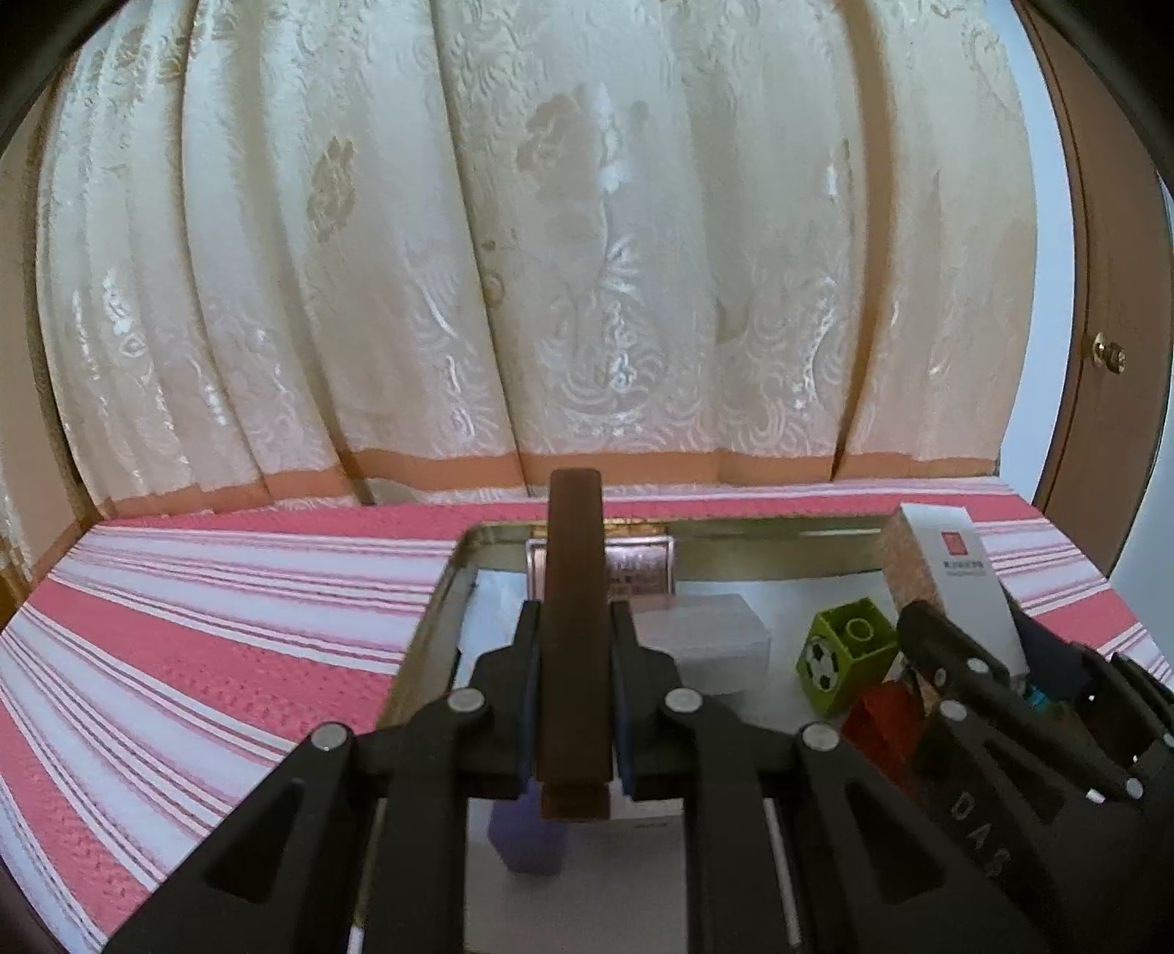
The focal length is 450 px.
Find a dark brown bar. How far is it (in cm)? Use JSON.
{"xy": [572, 621], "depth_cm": 10.4}
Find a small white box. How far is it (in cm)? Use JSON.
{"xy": [935, 558], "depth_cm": 11.8}
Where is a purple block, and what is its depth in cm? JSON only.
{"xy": [532, 846], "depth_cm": 10.1}
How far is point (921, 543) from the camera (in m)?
0.123
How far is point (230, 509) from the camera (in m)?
0.360
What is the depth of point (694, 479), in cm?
36.0
